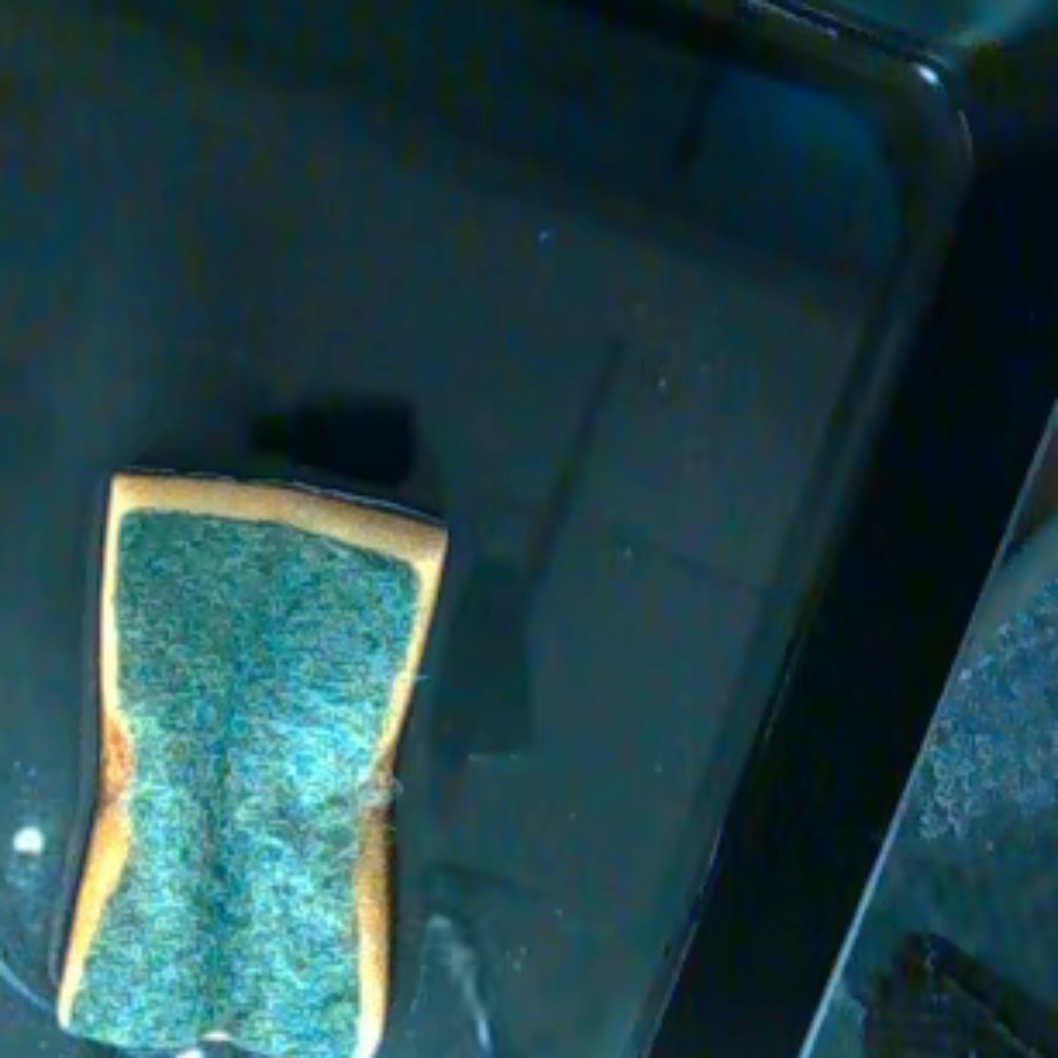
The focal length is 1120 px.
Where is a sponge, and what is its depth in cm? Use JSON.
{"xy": [270, 577], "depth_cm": 17.1}
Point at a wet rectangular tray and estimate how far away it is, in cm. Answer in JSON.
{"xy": [591, 260], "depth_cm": 19.6}
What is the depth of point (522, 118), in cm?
19.2
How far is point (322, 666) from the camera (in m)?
0.174
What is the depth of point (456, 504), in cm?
20.0
